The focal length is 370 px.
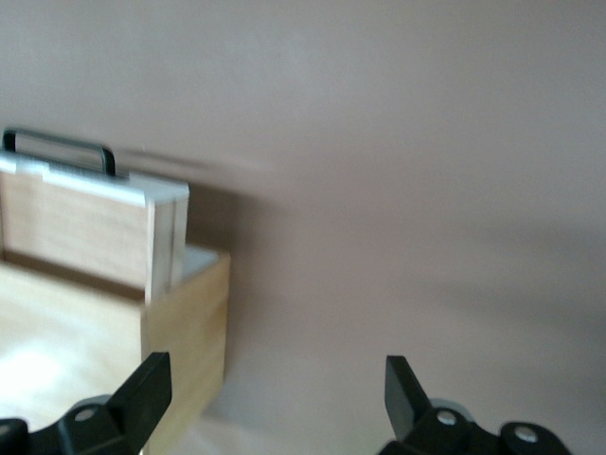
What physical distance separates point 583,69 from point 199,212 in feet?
1.707

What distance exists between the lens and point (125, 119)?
571mm

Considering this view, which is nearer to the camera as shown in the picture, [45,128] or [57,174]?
[57,174]

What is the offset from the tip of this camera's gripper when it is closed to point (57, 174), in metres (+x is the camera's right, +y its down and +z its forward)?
(-0.253, -0.117, 0.222)

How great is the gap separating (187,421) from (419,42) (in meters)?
0.599

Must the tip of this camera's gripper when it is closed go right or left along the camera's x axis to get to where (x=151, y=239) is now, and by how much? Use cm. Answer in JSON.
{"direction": "left", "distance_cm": 15.3}

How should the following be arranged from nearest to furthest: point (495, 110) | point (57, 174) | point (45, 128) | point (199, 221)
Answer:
point (57, 174), point (495, 110), point (199, 221), point (45, 128)

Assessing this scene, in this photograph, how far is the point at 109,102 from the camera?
0.573m

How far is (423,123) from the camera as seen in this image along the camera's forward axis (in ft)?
1.465

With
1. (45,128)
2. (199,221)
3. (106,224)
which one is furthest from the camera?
(45,128)

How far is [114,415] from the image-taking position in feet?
0.371

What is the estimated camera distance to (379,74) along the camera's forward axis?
44.6 cm

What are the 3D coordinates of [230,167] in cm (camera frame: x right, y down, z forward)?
(-11.0, -9.0, 53.8)

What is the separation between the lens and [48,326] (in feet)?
1.400

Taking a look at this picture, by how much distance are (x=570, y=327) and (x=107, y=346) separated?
0.562m

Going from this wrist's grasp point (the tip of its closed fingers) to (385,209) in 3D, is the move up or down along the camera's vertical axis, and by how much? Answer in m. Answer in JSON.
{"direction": "up", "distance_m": 0.085}

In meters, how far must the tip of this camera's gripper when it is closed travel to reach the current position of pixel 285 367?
0.469

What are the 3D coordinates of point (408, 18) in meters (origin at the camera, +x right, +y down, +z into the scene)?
(0.120, -0.244, 0.421)

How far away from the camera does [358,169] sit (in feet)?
1.587

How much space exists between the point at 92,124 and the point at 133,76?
11.8 cm

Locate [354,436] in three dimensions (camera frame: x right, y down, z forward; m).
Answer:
(0.080, 0.339, 0.594)

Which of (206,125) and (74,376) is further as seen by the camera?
(206,125)

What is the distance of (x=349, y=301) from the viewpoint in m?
0.538

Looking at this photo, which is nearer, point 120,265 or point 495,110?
point 495,110

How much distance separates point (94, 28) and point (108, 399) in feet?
2.023

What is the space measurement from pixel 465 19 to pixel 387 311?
0.376m

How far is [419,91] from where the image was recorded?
0.438 metres
